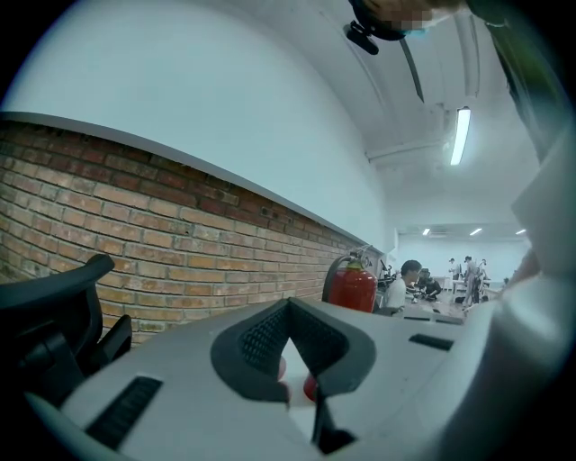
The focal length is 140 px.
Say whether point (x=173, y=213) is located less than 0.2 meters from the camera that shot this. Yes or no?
no
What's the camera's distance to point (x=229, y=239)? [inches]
I'd say 23 inches.
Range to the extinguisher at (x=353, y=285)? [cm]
28 centimeters.
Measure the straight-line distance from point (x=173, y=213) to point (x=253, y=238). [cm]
Looks like 38 centimeters.
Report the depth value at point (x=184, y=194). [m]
Estimated at 0.46 meters.
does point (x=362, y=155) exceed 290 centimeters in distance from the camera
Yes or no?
no
